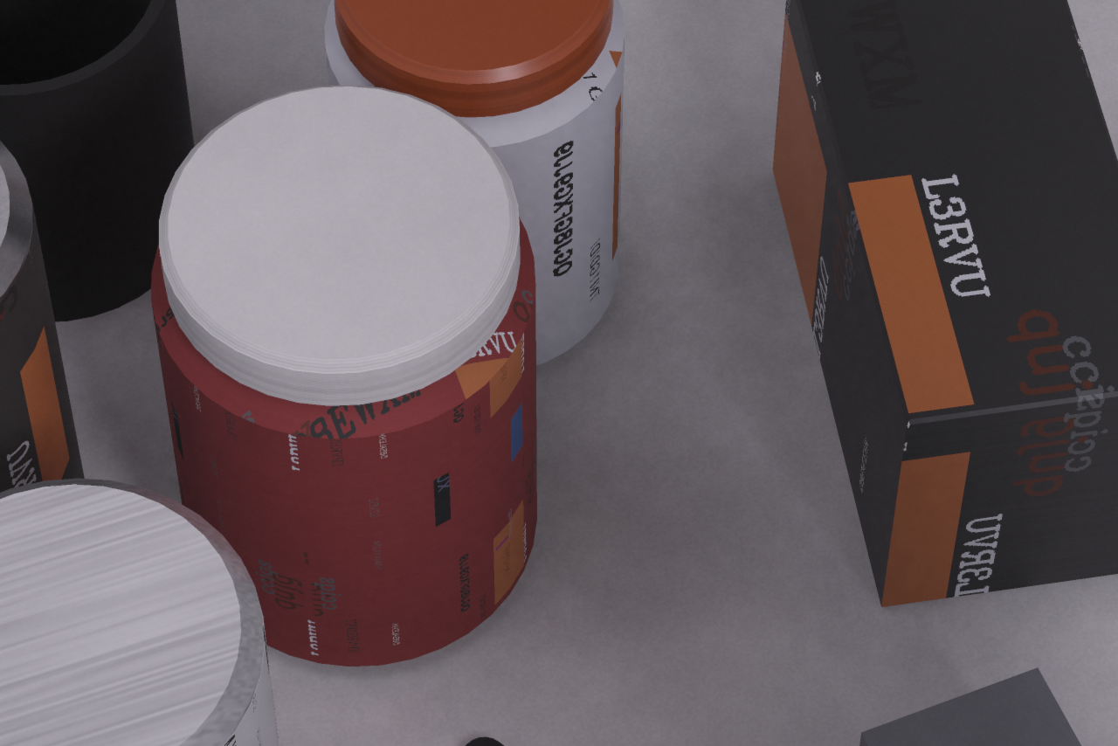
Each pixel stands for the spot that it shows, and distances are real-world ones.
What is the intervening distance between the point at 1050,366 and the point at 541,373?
13.8 cm

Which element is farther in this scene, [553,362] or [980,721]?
[553,362]

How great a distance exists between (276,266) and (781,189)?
0.609 ft

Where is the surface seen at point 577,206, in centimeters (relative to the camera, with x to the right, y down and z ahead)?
(0.4, -3.6, 81.4)

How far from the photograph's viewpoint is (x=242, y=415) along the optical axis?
738 mm

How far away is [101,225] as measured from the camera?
2.766 ft

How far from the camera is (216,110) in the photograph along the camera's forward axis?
903mm

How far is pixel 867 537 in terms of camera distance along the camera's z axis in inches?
32.61

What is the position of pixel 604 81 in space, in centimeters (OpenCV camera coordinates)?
(1.0, -6.2, 79.2)

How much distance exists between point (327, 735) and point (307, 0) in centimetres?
20.7

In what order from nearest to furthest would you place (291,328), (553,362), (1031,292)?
(291,328), (1031,292), (553,362)

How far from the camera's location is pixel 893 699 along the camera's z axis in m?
0.811

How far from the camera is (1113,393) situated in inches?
30.22

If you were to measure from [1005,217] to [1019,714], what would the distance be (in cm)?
10.7

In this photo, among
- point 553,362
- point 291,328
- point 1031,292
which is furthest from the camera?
point 553,362

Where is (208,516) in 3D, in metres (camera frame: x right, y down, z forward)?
(-0.074, 0.030, 0.785)

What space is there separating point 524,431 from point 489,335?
0.148 ft

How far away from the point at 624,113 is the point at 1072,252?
15.2 cm

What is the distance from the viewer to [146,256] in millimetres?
863

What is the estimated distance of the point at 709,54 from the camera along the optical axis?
0.914 m

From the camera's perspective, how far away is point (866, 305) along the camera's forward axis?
792 millimetres

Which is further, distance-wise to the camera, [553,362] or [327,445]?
[553,362]
